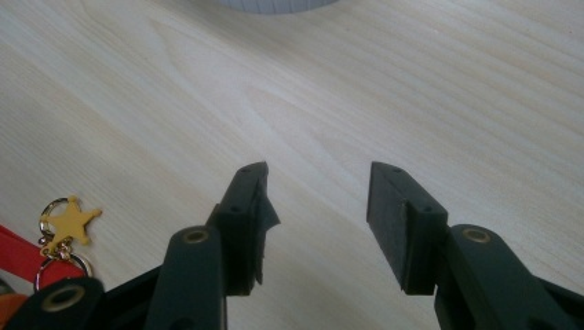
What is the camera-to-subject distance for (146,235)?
0.162 meters

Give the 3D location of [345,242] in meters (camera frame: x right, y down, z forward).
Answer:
(0.027, 0.039, 0.150)

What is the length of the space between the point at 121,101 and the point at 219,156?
7.4 cm

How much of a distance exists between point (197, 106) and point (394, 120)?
11.3 cm

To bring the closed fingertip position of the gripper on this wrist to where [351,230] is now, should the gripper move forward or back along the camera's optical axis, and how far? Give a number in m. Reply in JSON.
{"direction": "forward", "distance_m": 0.039}

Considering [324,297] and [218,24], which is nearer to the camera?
[324,297]

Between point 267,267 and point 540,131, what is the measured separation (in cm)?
15.7

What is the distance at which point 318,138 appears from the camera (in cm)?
16.5

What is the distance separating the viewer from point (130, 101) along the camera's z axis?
18.3cm

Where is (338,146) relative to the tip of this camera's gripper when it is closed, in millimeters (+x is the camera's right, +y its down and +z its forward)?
(16, -17, 50)

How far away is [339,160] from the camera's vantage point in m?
0.161

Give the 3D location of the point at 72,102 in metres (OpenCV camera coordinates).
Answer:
(-0.138, -0.039, 0.187)

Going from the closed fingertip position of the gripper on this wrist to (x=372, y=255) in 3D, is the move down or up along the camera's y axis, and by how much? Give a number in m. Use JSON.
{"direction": "down", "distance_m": 0.038}

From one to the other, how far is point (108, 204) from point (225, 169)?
7.0 cm

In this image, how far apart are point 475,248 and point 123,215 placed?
168mm

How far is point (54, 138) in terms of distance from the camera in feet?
0.600

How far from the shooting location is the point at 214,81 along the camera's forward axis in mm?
179

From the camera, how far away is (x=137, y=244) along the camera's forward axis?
161 mm

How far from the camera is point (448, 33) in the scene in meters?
0.172

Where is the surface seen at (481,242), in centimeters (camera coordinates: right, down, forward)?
(4.2, 1.7, 6.5)

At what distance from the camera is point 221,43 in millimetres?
185

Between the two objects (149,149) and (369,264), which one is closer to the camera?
(369,264)

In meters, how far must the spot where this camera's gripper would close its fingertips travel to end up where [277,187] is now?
0.051

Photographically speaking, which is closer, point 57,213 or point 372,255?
point 372,255

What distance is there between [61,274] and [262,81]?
0.493 ft
